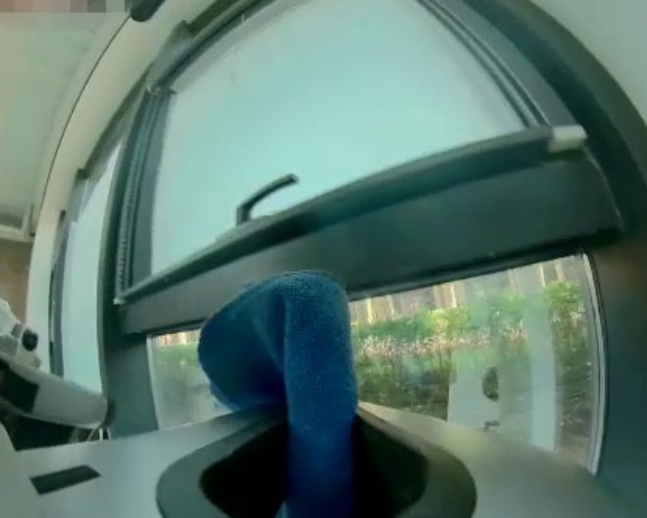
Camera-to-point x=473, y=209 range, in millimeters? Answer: 194
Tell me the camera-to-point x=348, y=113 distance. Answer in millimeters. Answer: 342
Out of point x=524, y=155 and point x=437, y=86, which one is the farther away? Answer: point x=437, y=86
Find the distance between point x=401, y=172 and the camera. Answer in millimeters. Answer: 212
